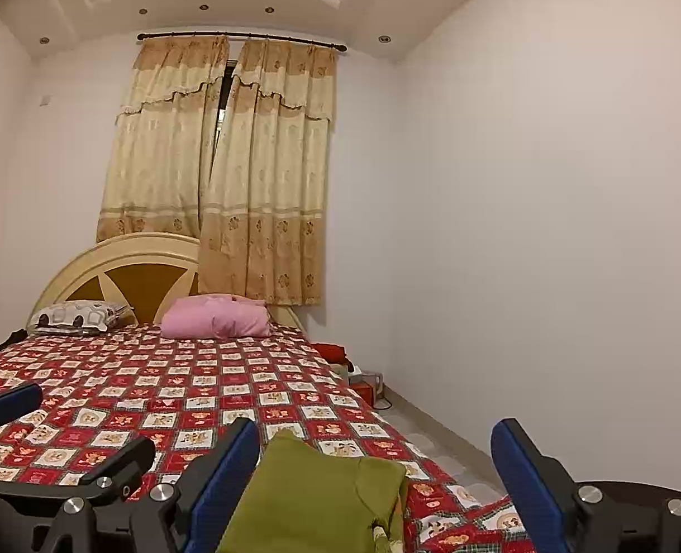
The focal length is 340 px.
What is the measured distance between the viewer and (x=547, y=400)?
109.4cm

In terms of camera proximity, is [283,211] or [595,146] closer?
[595,146]

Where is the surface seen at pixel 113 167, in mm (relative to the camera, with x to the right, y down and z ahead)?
(-1499, -776, 1847)

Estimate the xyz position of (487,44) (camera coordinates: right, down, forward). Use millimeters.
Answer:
(746, -1326, 1470)

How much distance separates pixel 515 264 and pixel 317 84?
6.273ft

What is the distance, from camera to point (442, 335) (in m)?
1.819

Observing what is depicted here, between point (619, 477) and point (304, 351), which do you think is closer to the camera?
point (619, 477)

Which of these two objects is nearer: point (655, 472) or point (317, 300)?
point (655, 472)

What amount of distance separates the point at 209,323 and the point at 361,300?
1.166 m

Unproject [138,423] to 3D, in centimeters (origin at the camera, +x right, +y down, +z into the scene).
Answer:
(-46.1, 30.2, 62.4)

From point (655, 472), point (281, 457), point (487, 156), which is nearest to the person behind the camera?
point (281, 457)

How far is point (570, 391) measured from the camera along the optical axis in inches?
39.22

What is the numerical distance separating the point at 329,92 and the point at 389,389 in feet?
7.281

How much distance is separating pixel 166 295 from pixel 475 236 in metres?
1.785

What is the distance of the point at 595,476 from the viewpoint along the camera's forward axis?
0.807 metres

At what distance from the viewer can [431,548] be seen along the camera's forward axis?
289 mm

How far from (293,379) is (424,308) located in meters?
1.180

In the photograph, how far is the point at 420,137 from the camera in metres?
2.119

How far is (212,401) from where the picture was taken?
799 mm

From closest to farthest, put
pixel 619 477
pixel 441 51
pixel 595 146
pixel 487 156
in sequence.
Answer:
1. pixel 619 477
2. pixel 595 146
3. pixel 487 156
4. pixel 441 51

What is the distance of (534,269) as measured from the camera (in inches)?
48.31

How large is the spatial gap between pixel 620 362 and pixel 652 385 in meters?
0.145

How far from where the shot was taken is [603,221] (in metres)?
0.919
